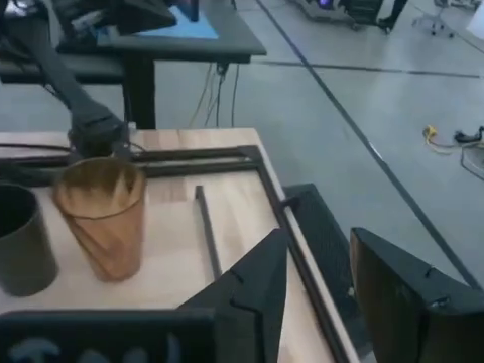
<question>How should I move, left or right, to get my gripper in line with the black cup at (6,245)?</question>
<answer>left</answer>
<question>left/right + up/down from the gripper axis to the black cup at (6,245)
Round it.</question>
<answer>29 cm left / 12 cm down</answer>
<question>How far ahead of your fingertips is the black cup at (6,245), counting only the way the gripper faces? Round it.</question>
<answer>18 cm</answer>
